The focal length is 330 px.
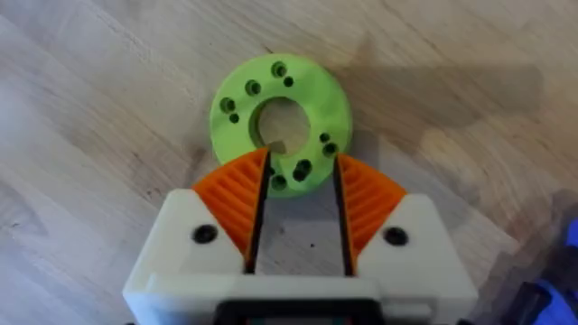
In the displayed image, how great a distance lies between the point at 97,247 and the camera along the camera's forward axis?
0.249 m

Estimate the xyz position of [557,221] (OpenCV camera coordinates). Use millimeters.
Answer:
(178, 43, 221)

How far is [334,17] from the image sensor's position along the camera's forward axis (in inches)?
8.46

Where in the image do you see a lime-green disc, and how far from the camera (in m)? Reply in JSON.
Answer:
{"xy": [281, 99], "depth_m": 0.219}

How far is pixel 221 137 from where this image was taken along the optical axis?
211 millimetres

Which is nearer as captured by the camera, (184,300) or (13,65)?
(184,300)

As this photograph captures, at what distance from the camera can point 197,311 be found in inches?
4.56

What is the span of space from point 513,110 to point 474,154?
0.121 feet

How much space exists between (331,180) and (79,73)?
193 millimetres

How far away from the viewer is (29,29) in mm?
231

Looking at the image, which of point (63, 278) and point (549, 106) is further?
point (63, 278)

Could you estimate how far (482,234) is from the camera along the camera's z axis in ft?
0.741

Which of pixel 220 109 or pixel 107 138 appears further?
pixel 107 138

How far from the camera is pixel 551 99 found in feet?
0.695

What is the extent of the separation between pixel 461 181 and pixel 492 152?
2.7cm

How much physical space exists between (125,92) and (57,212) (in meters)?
0.106

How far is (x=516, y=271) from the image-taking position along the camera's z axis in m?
0.228

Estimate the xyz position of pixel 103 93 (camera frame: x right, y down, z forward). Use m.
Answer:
(-0.134, -0.046, 0.233)
